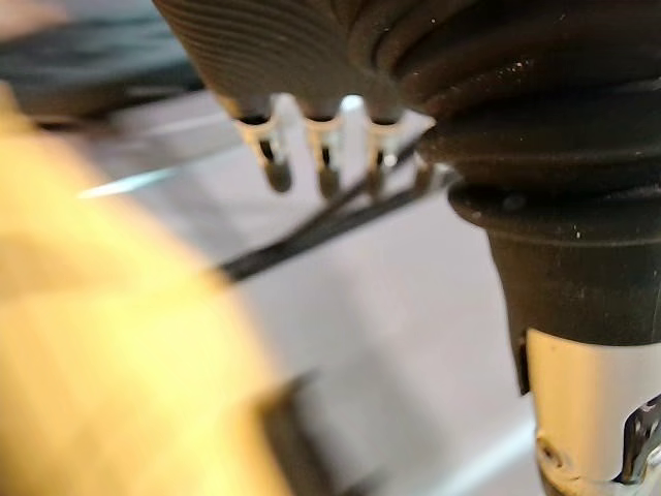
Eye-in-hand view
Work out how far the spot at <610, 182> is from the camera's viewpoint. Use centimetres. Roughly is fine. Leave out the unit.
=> 5
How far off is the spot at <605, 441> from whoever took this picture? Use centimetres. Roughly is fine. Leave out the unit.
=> 7
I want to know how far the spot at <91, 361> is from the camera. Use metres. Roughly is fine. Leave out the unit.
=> 0.12
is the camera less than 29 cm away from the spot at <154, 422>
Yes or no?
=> yes
